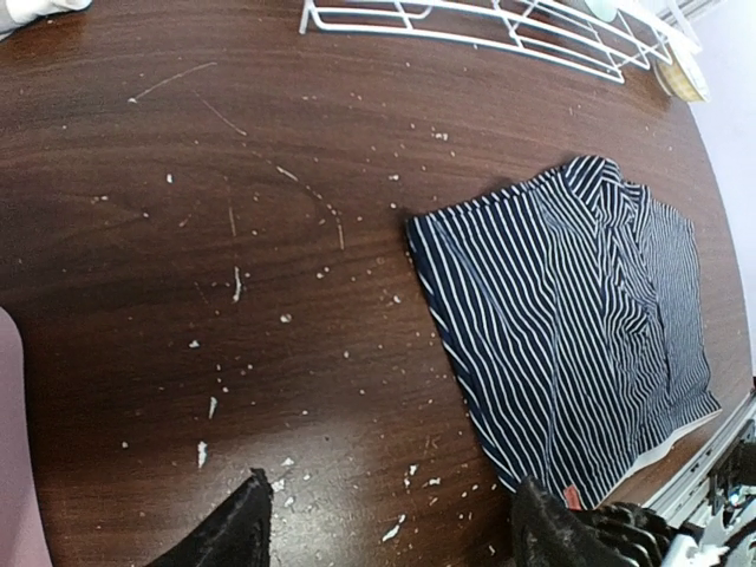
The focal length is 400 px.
1. From the gripper, is the orange label toward the right or left edge of the image?
right
2. Gripper to the right of the striped cloth located at 560,277?
no
3. The striped cloth located at 560,277 is the goal: which vertical direction on screen gets the orange label there?
up
4. Is advancing the gripper 0.09 meters enough to take its fingertips past the striped cloth located at 560,277?
no
